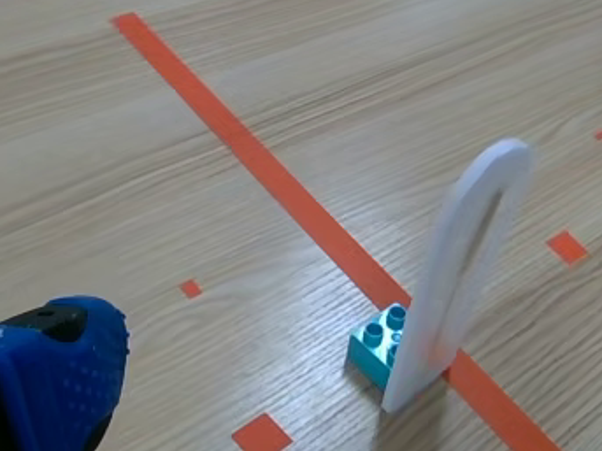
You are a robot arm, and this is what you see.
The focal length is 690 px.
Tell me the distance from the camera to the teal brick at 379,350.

32.0 centimetres

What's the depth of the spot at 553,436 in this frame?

31.3 centimetres

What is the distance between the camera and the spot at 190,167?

41.6 centimetres

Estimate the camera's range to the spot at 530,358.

34.3 centimetres

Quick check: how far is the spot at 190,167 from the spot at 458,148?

17.2 centimetres

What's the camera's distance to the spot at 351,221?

39.8 centimetres

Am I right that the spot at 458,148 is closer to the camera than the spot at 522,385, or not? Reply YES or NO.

NO

